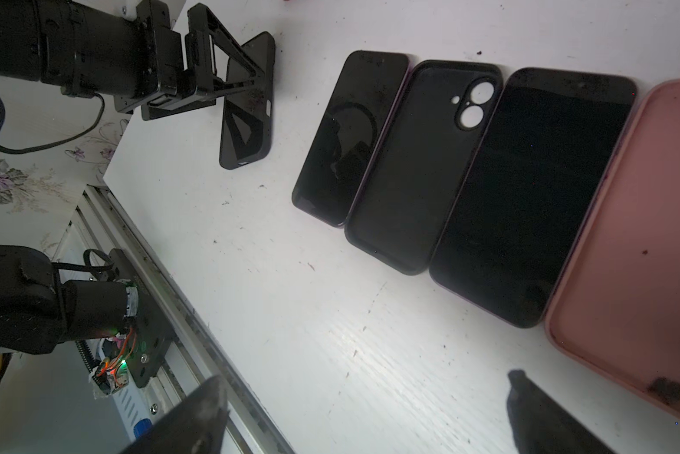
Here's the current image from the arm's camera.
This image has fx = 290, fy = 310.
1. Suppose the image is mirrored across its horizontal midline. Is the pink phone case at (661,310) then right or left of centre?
Right
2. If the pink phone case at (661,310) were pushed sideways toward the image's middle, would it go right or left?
Left
